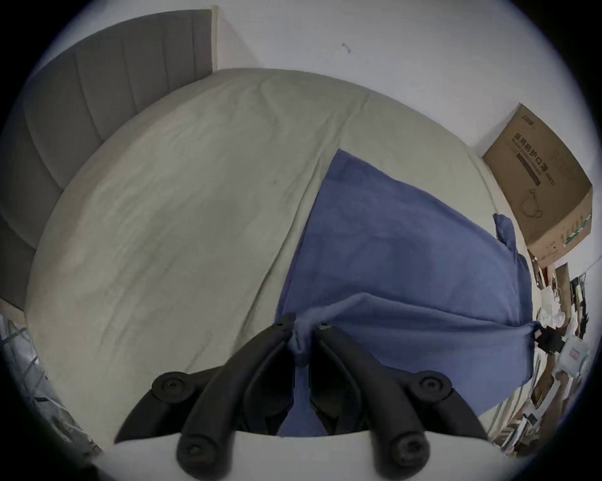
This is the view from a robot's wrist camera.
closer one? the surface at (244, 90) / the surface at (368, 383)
the surface at (368, 383)
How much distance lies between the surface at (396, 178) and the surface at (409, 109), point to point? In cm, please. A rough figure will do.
about 64 centimeters
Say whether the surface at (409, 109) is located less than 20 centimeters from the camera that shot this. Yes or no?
no
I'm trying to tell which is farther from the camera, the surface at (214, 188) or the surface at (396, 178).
the surface at (396, 178)
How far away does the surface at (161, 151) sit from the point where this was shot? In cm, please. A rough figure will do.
about 20 centimeters
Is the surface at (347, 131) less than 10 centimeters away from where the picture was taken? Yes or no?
no
